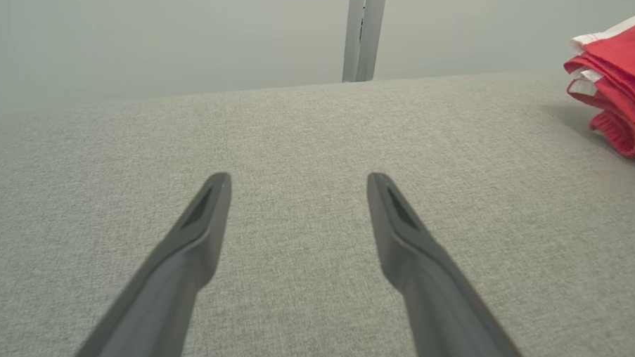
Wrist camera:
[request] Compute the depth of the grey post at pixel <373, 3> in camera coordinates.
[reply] About 67.3 centimetres
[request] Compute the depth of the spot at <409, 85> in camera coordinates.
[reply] About 43.7 centimetres
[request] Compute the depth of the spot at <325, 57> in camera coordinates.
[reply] About 71.3 centimetres
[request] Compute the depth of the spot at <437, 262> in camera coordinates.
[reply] About 8.1 centimetres
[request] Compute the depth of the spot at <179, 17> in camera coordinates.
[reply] About 58.9 centimetres
